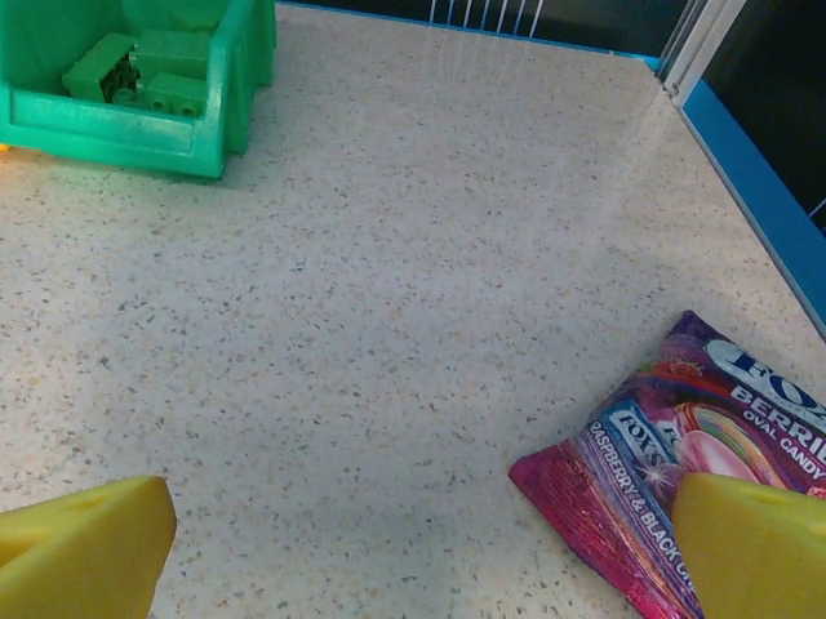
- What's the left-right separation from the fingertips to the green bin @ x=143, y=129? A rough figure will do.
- 147 mm left.
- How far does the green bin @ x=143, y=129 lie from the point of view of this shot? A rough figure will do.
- About 267 mm.
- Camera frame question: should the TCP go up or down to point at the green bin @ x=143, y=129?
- Up.
